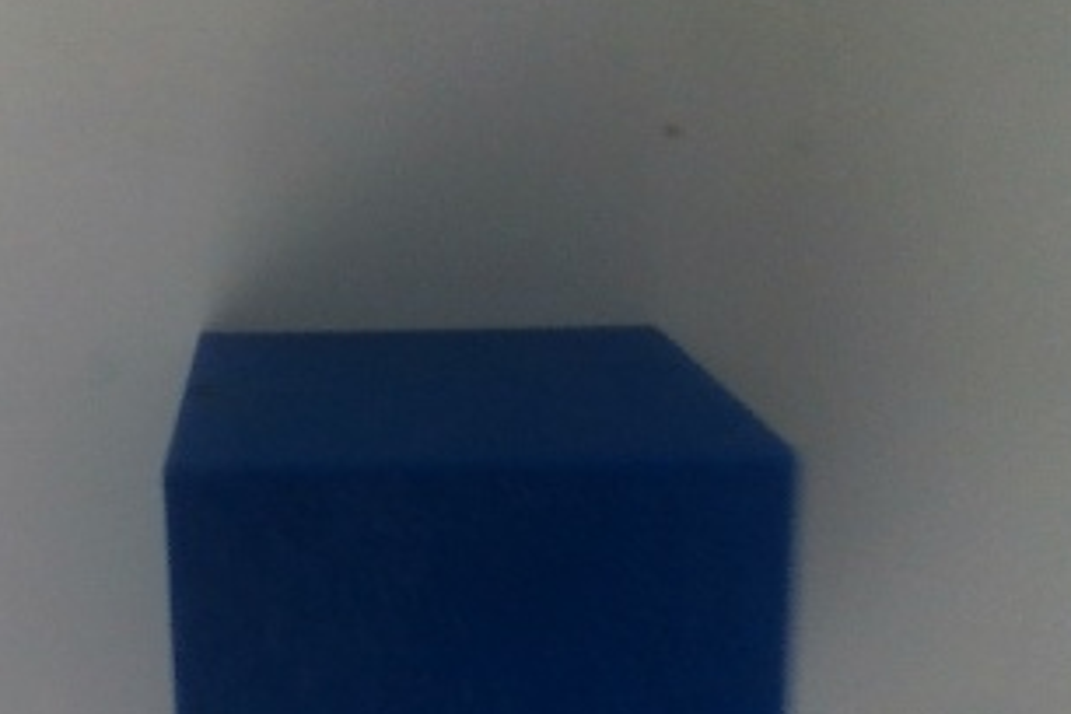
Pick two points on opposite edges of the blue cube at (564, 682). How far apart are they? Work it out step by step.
True size ≈ 4.5 cm
Edge pixels: (175, 688), (784, 679)
Apparent size = √((784 - 175)² + (688 - 679)²) = 609 px
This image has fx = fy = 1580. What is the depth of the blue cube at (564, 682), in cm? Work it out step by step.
Distance from the camera = focal length × true size / apparent size = 1580 × 4.5 / 609 = 11.7 cm
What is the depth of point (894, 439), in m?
0.168
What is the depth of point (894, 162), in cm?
16.1
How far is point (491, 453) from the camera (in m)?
0.117
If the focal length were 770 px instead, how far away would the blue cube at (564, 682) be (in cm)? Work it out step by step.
Distance from the camera = focal length × true size / apparent size = 770 × 4.5 / 609 = 5.7 cm
